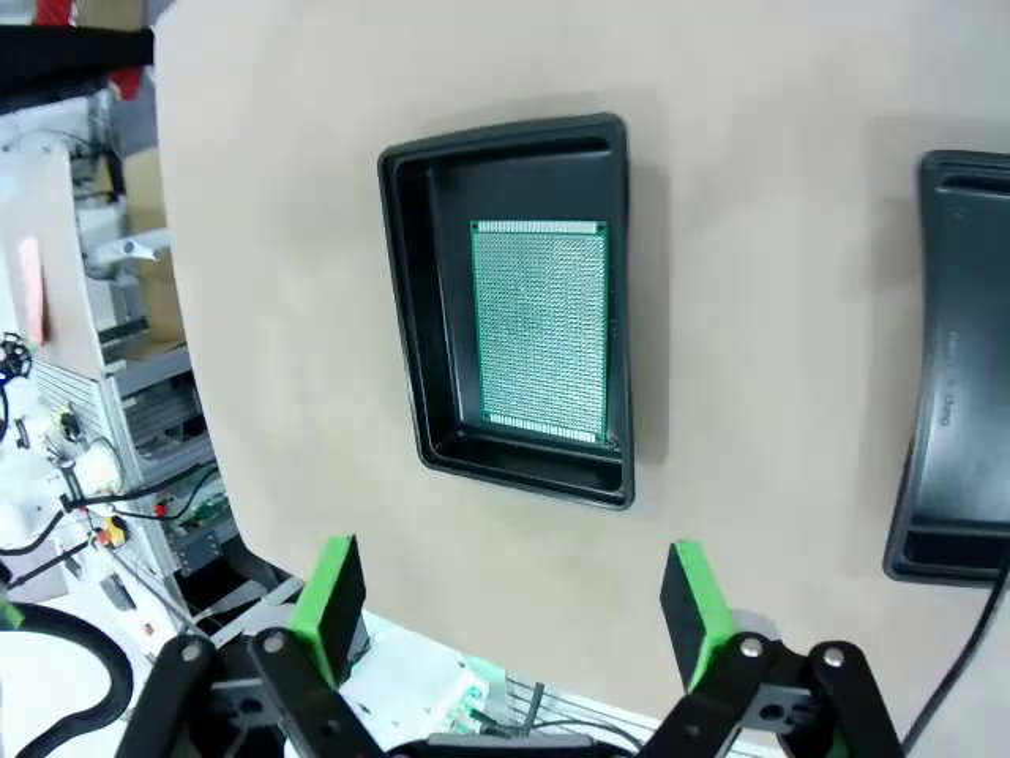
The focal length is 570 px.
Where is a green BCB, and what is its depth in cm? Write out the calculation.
Location: (540, 330)
Edges: (539, 221), (539, 431)
Apparent span = 431 − 221 = 210 px
Actual span ≈ 11.8 cm
Depth = focal length × actual span ÷ apparent span = 570 × 11.8 ÷ 210 = 32.0 cm
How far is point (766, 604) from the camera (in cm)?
28.6
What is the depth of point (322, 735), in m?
0.07
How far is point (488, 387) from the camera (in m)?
0.33
